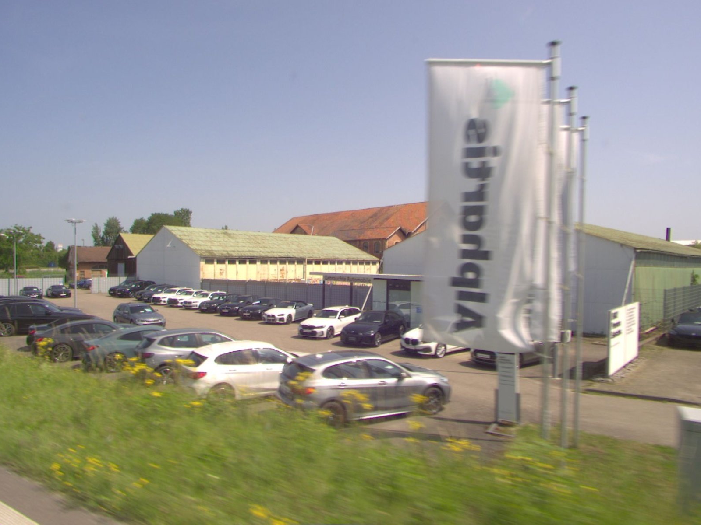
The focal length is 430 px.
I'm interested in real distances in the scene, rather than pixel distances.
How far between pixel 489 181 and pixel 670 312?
22602 millimetres

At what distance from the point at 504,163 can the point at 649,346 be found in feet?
58.9

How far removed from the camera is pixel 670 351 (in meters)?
18.3

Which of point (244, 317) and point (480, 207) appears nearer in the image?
point (480, 207)

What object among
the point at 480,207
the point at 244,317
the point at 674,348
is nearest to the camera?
the point at 480,207

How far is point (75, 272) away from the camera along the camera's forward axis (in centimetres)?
7459

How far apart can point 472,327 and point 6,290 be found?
60274 millimetres

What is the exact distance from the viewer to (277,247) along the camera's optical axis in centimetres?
5645

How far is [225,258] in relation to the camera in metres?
47.5

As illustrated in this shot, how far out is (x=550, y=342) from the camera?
5.52m

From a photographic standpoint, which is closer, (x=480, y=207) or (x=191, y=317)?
(x=480, y=207)

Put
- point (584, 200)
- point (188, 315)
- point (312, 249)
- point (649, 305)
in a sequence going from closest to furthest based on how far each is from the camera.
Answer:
point (584, 200)
point (649, 305)
point (188, 315)
point (312, 249)

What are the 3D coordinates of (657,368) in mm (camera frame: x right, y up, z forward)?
(10685, -3571, 15426)

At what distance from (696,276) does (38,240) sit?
94.9 meters

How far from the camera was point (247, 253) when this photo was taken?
50.8m

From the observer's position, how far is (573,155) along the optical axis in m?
6.90

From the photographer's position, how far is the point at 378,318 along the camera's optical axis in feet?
75.8

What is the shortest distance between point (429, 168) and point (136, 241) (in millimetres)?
67674

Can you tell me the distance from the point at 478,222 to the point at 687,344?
18240 mm

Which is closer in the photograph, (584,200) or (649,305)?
(584,200)

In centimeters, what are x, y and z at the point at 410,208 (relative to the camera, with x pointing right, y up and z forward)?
(1095, 959, 7965)

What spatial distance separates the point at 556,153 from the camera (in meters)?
5.56

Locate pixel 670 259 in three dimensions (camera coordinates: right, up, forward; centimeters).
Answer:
(2065, 16, 2881)
